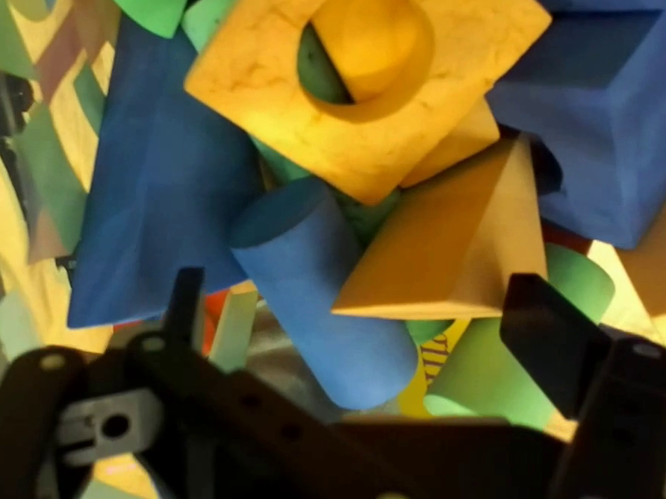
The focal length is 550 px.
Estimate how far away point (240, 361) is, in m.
0.226
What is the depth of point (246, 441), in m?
0.081
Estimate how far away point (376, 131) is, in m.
0.170
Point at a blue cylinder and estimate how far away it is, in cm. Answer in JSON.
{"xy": [293, 242], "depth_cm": 17.0}
